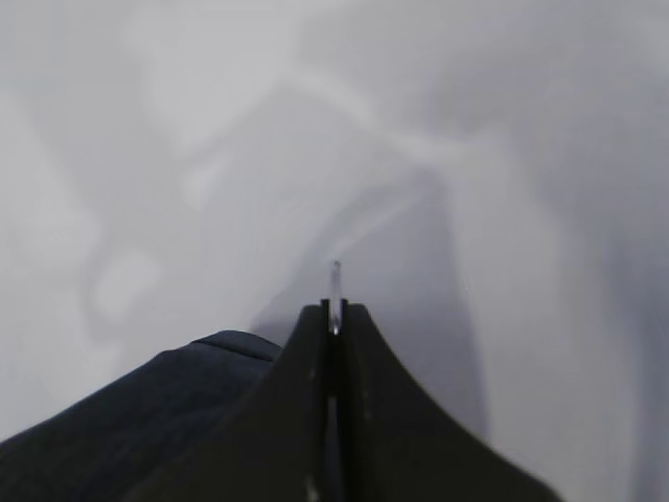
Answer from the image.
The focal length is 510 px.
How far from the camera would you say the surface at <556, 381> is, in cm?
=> ~22.0 centimetres
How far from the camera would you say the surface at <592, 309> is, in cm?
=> ~22.0 centimetres
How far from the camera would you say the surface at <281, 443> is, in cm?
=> ~6.8 centimetres
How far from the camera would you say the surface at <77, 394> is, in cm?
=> ~29.8 centimetres
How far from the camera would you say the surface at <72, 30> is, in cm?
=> ~36.1 centimetres
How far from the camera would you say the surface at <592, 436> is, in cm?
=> ~21.2 centimetres
